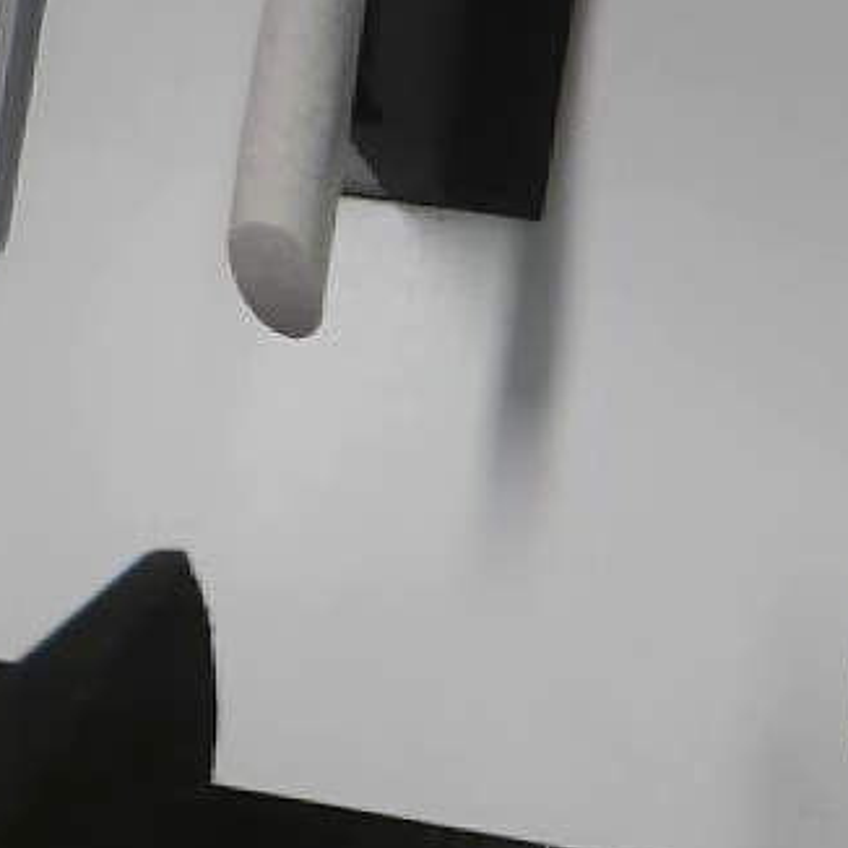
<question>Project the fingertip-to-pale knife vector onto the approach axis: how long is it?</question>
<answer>0.167 m</answer>
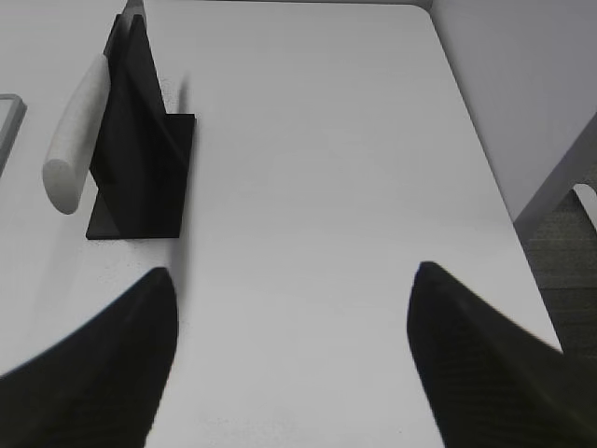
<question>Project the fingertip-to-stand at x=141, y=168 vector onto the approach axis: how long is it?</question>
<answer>0.283 m</answer>
